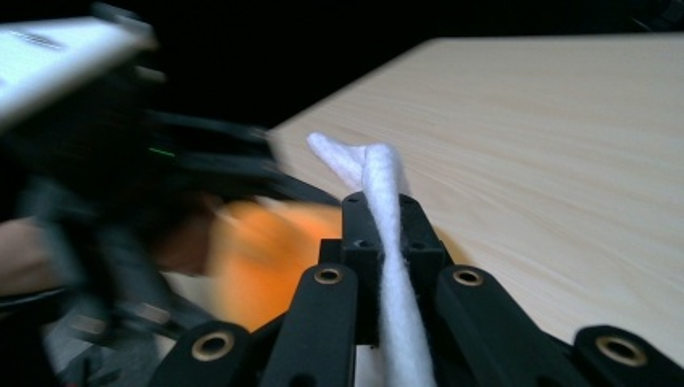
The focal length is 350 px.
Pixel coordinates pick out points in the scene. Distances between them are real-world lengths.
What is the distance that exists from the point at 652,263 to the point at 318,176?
11.27 inches

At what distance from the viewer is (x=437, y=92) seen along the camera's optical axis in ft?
1.531

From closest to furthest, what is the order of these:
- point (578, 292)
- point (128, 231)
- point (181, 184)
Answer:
point (128, 231)
point (181, 184)
point (578, 292)

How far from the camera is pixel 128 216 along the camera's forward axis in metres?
0.148

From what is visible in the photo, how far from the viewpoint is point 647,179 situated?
244 millimetres

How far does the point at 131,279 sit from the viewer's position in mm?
131

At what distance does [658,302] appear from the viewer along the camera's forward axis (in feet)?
0.589

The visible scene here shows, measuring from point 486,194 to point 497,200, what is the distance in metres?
0.013

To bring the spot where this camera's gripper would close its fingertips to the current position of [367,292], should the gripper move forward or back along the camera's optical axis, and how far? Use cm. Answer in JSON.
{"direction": "back", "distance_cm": 3.4}

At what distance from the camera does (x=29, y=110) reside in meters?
0.116

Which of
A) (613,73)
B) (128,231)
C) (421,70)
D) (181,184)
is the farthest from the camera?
(421,70)

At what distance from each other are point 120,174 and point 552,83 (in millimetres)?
429

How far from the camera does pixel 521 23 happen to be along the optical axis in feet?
4.504

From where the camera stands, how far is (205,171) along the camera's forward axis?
158 millimetres

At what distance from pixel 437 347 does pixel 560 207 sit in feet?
0.742

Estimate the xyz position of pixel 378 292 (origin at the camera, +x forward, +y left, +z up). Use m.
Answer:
(0.078, -0.008, -0.022)

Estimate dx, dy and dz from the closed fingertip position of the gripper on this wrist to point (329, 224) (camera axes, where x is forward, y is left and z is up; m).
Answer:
(0.016, 0.013, -0.003)

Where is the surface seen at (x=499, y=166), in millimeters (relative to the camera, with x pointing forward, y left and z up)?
(306, -139, 24)

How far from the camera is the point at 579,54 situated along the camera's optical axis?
1.399 feet

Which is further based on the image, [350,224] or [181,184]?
[181,184]

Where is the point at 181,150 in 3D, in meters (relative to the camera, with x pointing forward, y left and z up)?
(0.168, 0.077, 0.021)

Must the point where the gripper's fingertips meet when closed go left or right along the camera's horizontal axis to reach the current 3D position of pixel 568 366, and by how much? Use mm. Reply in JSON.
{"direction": "right", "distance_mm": 22}

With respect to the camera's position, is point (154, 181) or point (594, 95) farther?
point (594, 95)

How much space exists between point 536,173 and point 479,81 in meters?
0.216

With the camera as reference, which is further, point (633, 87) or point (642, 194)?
point (633, 87)

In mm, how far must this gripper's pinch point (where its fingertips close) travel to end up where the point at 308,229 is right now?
26
